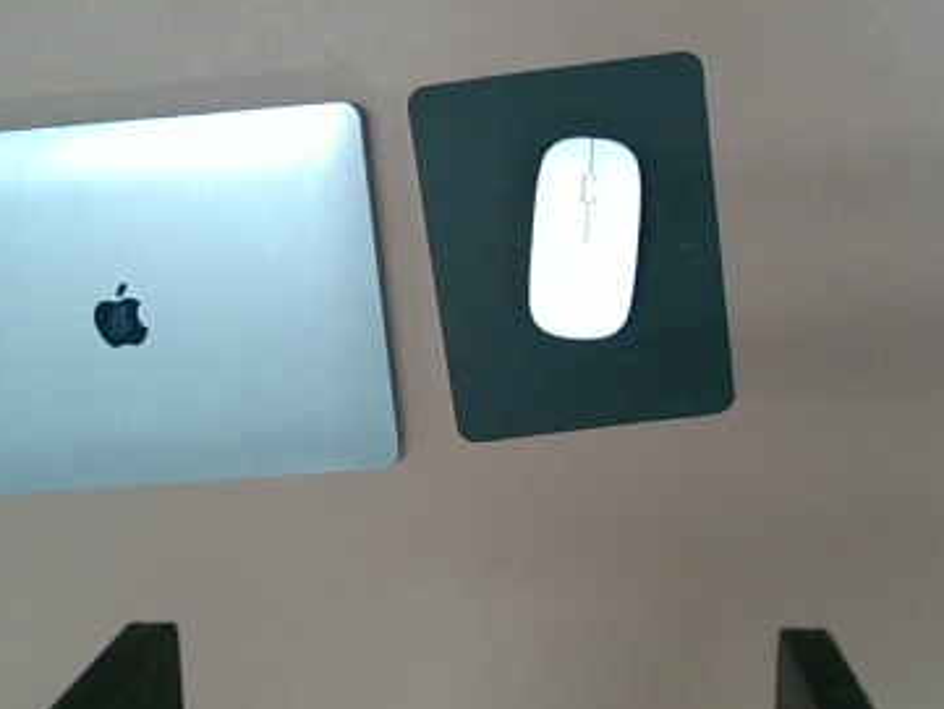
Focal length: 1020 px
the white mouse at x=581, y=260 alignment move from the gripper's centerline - Right 3.1 cm, up 4.8 cm.
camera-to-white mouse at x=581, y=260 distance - 55.2 cm.
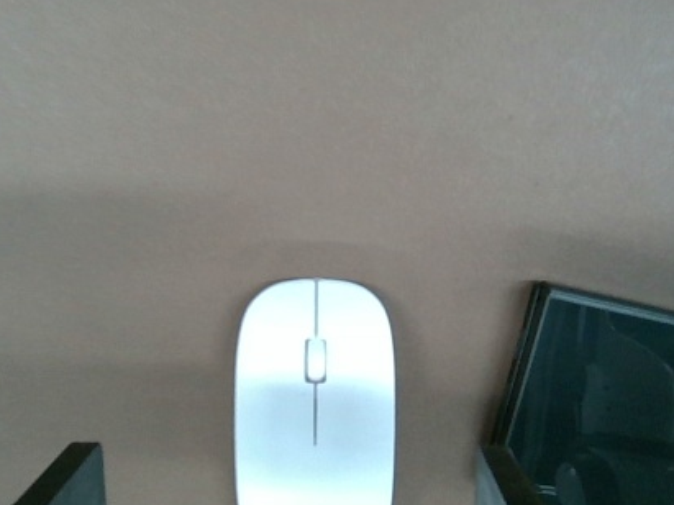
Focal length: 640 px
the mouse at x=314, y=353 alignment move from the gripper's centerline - Right 0.4 cm, up 2.4 cm.
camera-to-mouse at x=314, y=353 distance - 21.8 cm.
